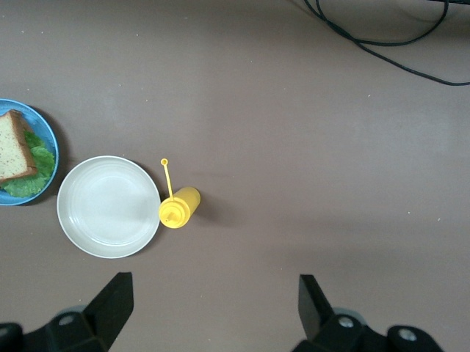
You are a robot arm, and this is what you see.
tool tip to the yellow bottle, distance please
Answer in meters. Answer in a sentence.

Measured at the fingertips, my distance to the yellow bottle is 0.263m.

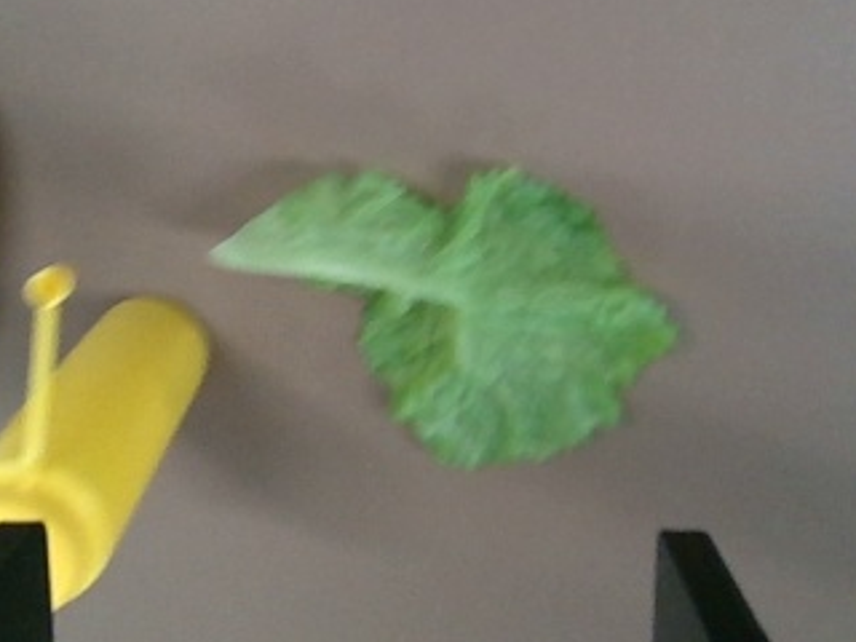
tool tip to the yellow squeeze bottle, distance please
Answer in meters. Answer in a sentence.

Measured at the fingertips, my distance to the yellow squeeze bottle is 0.162m.

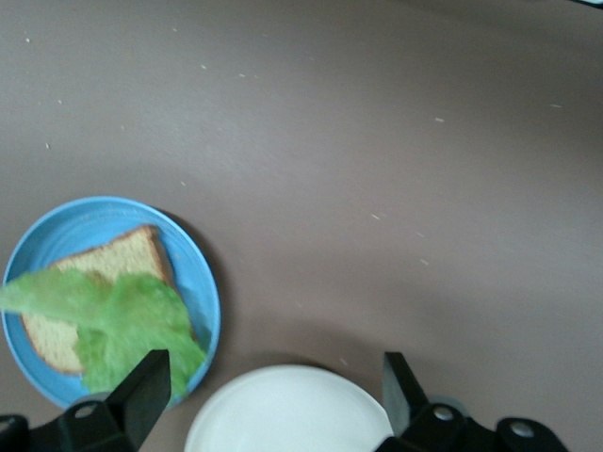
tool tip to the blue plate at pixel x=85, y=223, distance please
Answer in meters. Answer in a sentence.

Measured at the fingertips, my distance to the blue plate is 0.259m.

